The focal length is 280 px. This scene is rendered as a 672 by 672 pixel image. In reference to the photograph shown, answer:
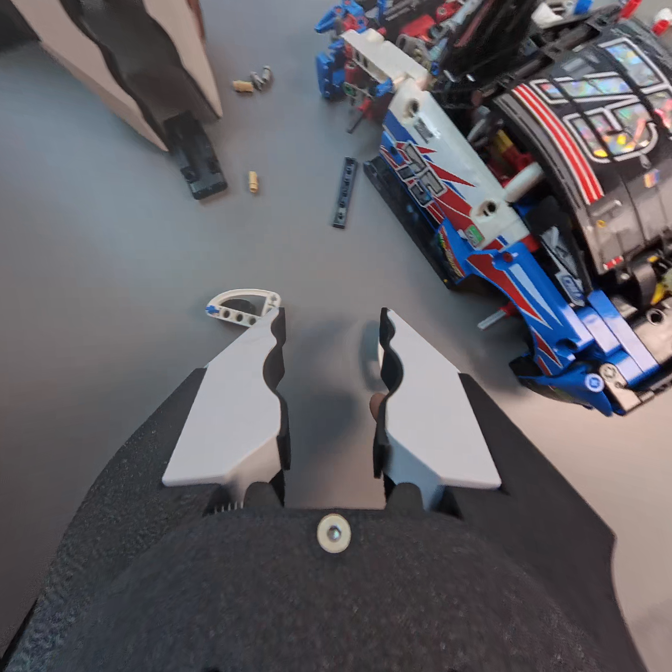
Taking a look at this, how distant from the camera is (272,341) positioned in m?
0.11

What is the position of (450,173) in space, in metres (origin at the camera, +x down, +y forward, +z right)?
(-0.081, 0.140, 0.057)

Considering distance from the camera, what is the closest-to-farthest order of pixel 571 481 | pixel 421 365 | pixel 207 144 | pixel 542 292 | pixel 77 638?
pixel 77 638, pixel 421 365, pixel 542 292, pixel 571 481, pixel 207 144

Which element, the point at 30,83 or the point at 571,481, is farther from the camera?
the point at 30,83

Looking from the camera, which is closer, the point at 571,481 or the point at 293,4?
the point at 571,481

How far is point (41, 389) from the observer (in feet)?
0.56

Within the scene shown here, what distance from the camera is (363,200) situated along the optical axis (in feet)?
0.60

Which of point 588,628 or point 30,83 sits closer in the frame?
point 588,628

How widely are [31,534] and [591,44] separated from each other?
0.37 meters

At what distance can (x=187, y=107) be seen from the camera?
0.635 ft

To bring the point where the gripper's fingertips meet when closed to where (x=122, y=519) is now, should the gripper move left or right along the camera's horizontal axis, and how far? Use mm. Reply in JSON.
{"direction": "left", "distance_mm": 42}

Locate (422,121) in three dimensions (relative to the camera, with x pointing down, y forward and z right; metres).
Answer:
(-0.107, 0.141, 0.043)

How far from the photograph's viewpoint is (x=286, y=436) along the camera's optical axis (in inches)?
3.09

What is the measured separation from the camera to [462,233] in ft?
0.50

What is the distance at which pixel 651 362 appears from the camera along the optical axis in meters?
0.12

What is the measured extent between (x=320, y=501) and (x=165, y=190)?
0.22m

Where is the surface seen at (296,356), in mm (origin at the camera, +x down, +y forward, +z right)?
(13, 172, -24)

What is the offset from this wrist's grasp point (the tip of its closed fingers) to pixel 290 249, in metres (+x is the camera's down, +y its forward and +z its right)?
(-0.041, 0.028, -0.029)

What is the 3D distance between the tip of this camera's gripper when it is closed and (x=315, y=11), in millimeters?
223

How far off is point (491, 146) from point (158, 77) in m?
0.23

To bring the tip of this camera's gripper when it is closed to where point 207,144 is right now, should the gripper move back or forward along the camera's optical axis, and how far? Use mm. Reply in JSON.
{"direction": "forward", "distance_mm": 30}

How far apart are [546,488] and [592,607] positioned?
0.02m

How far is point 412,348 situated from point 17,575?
25.0cm

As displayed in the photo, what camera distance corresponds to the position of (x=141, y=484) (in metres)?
0.06

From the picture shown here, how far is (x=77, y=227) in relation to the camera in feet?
0.60

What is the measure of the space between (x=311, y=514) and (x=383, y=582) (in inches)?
0.61

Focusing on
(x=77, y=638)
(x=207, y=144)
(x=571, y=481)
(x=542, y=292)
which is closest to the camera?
(x=77, y=638)
